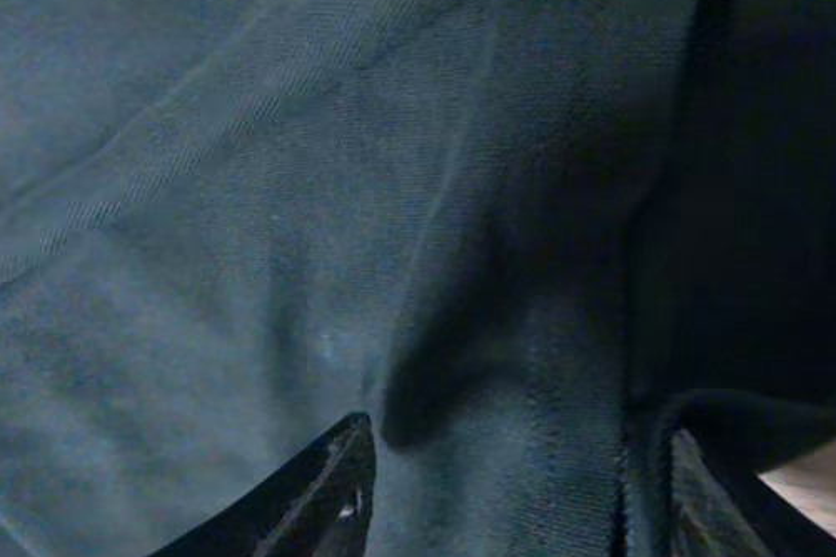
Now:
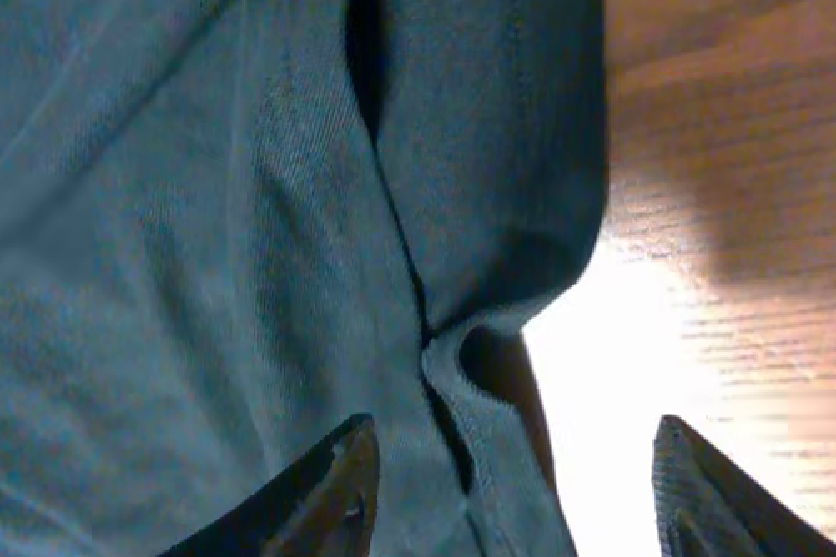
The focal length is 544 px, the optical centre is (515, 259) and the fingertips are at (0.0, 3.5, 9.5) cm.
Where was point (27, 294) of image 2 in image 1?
[97, 289]
